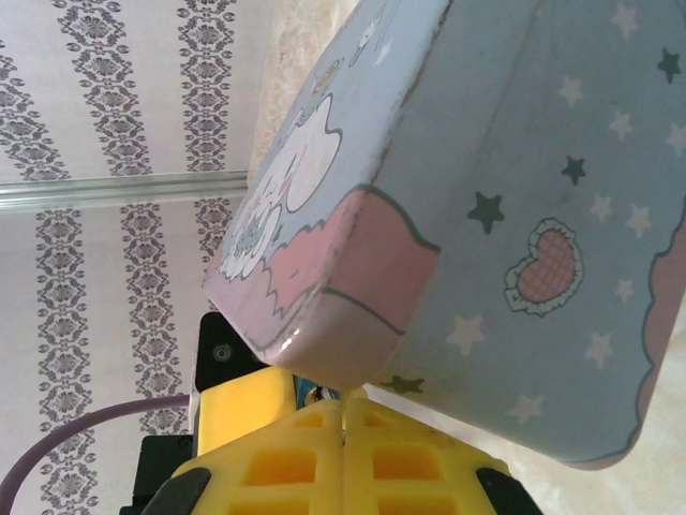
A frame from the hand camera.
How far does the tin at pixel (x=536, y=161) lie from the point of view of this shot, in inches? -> 2.8 inches
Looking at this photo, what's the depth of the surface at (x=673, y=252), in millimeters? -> 85 millimeters
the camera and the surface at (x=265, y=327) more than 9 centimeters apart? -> No
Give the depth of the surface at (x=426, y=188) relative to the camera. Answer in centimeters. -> 6.3 centimeters
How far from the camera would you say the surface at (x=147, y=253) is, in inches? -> 30.3 inches
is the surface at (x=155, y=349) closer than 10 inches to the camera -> No
